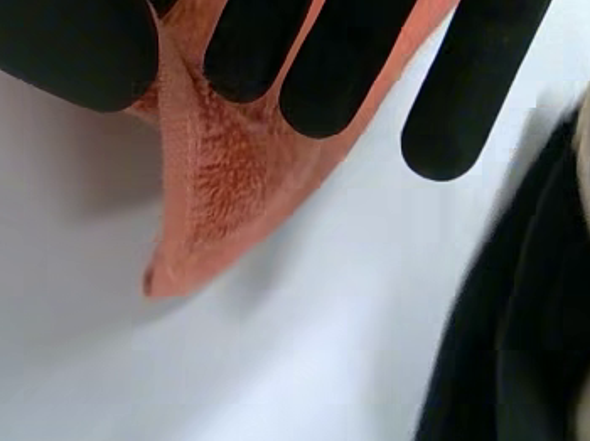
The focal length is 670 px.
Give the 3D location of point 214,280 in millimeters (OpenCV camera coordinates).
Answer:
(-23, 17, 194)

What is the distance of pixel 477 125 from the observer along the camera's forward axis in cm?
12.3

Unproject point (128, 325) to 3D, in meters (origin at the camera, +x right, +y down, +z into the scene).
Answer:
(-0.044, 0.028, 0.176)

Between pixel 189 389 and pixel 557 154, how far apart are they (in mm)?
221

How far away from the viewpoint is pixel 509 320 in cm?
23.5

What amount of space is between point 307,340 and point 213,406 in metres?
0.037

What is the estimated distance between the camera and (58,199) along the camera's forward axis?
172 millimetres

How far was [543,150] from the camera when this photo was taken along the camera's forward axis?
1.074 ft

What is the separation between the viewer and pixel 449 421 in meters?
0.225

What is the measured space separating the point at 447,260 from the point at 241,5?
15.7 cm

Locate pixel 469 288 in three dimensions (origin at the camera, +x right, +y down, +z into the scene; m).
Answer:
(0.064, 0.025, 0.256)

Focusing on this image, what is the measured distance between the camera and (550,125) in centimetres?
34.3

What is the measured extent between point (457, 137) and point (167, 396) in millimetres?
105

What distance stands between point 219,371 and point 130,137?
0.071 meters

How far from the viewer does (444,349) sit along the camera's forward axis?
239 mm

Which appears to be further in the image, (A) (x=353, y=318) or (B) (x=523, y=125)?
(B) (x=523, y=125)

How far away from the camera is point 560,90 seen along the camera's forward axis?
36.9cm

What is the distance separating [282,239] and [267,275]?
0.013 m

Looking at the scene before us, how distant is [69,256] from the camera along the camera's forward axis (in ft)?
0.560
